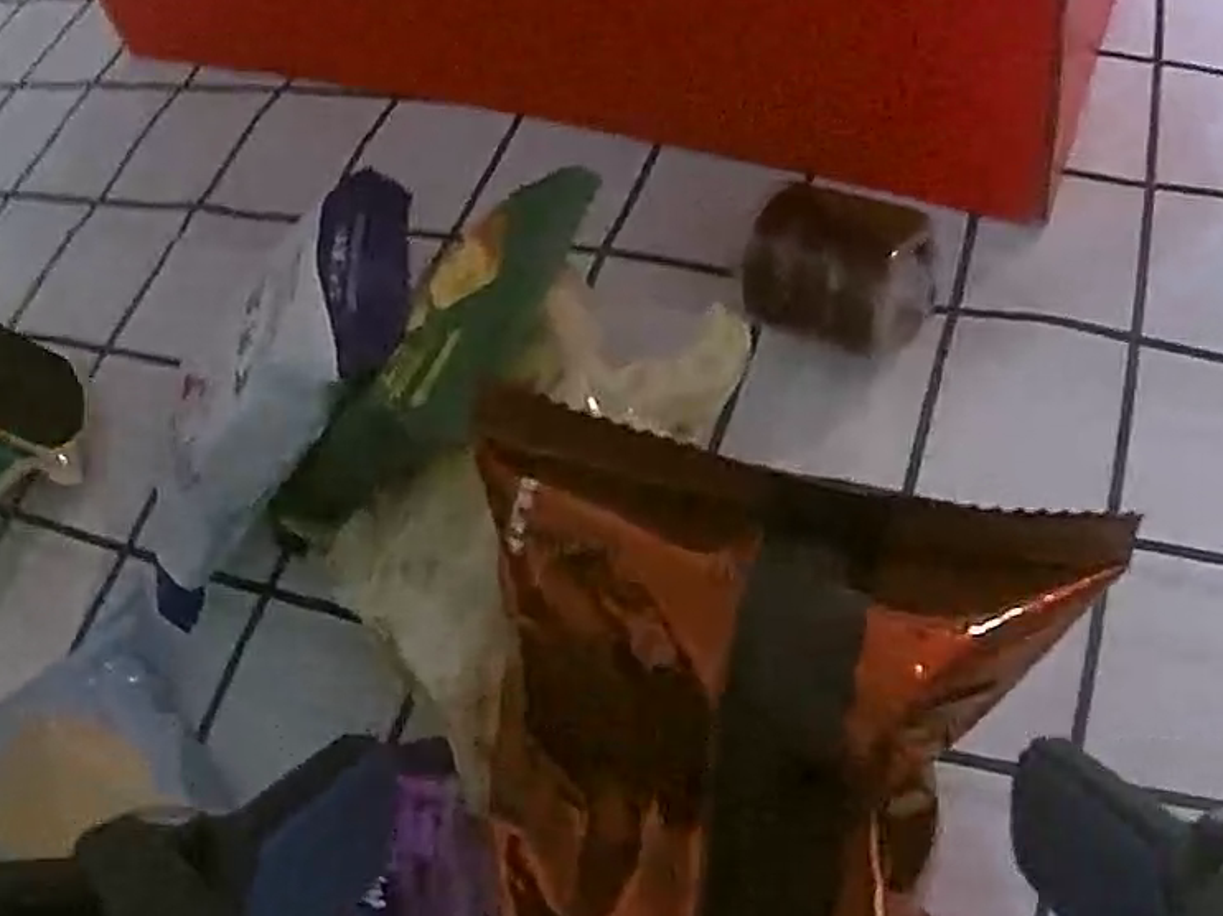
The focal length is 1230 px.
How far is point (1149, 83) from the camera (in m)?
0.279
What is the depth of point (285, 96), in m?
0.313
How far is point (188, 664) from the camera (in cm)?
22.0
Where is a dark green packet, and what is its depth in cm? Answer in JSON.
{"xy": [457, 338], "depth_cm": 17.8}
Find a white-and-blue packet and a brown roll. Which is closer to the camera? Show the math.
White-and-blue packet: at (276, 371), depth ≈ 19.6 cm
Brown roll: at (836, 264), depth ≈ 22.3 cm
Compare the depths: 19.6 < 22.3
Closer to the camera: white-and-blue packet
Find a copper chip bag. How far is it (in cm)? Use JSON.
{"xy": [754, 750], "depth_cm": 12.3}
